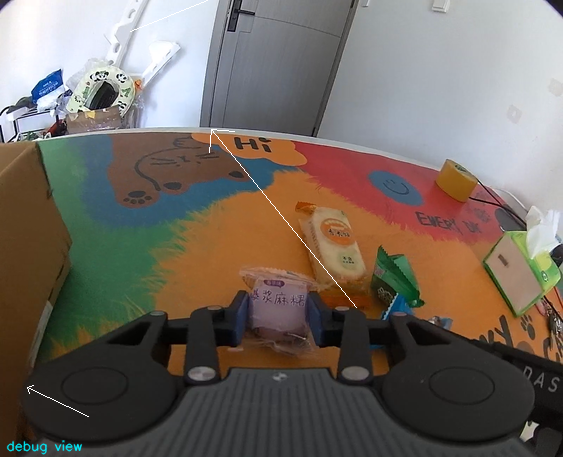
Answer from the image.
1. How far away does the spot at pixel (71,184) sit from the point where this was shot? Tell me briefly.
Looks like 21.3 centimetres.
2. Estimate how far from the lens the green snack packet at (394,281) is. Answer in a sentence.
The depth is 17.1 centimetres.
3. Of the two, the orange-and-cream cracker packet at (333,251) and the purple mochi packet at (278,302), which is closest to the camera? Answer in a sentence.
Pretty sure it's the purple mochi packet.
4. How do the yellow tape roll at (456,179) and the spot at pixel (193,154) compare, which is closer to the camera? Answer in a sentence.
It looks like the spot at pixel (193,154) is nearer.
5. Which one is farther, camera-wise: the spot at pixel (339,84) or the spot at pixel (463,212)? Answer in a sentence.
The farther one is the spot at pixel (339,84).
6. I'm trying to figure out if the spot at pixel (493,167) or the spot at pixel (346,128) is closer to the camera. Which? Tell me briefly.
the spot at pixel (493,167)
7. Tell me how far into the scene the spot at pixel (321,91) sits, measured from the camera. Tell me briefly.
163.2 centimetres, roughly.
